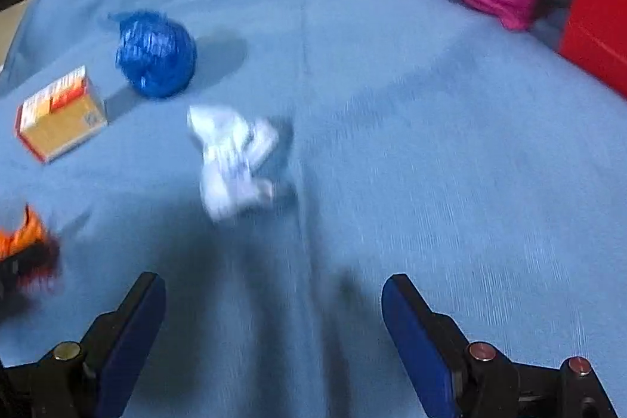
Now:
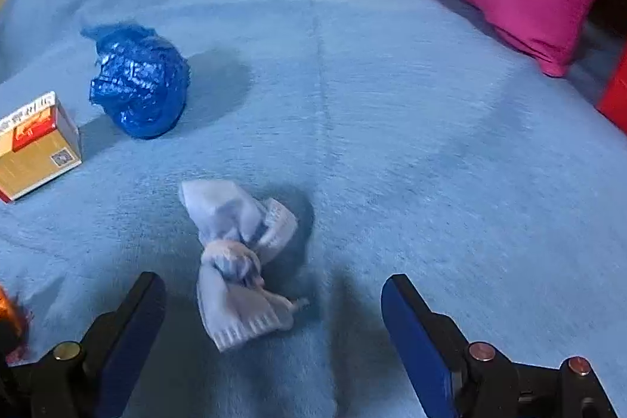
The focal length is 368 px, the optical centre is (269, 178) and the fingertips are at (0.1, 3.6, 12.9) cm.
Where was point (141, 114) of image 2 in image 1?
[158, 76]
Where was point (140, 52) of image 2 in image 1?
[155, 27]
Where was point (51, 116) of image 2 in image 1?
[82, 84]
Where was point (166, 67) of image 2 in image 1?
[176, 38]
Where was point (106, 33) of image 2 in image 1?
[126, 16]
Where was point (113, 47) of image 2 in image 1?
[133, 25]
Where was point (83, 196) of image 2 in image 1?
[107, 149]
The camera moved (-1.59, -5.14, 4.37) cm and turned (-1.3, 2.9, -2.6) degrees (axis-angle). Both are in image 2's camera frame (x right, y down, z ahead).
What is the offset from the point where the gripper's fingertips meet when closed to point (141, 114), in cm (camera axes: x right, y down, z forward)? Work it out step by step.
Same point in image 1: (158, 76)
Lens distortion: too large to triangulate
Estimated depth ≈ 23.3 cm
Right of the camera ≈ -8.6 cm
Down from the camera ≈ -4.3 cm
Offset = (right, down, depth) - fingertips = (-8.6, -4.3, 23.3) - (0.1, 3.6, 12.9) = (-8.7, -7.9, 10.4) cm
Would closing now pinch that exact spot? no
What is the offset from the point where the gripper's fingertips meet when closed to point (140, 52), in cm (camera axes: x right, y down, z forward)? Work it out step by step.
Same point in image 1: (155, 27)
Lens distortion: too large to triangulate
Estimated depth ≈ 22.4 cm
Right of the camera ≈ -8.6 cm
Down from the camera ≈ -8.4 cm
Offset = (right, down, depth) - fingertips = (-8.6, -8.4, 22.4) - (0.1, 3.6, 12.9) = (-8.7, -12.0, 9.5) cm
Would closing now pinch that exact spot? no
